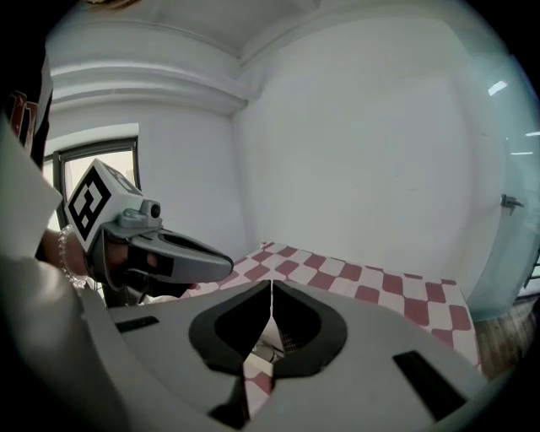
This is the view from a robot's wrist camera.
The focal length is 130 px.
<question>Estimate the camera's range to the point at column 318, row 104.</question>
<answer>The camera is 773 millimeters from the point at column 318, row 104.</answer>
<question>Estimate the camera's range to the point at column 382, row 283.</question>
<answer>The camera is 283 millimeters from the point at column 382, row 283.</answer>
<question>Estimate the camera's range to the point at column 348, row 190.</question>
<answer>The camera is 839 millimeters from the point at column 348, row 190.</answer>
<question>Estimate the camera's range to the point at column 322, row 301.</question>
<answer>The camera is 64 millimeters from the point at column 322, row 301.</answer>
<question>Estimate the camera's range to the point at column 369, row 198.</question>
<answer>The camera is 761 millimeters from the point at column 369, row 198.</answer>
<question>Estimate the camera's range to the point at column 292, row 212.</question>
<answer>The camera is 1197 millimeters from the point at column 292, row 212.</answer>
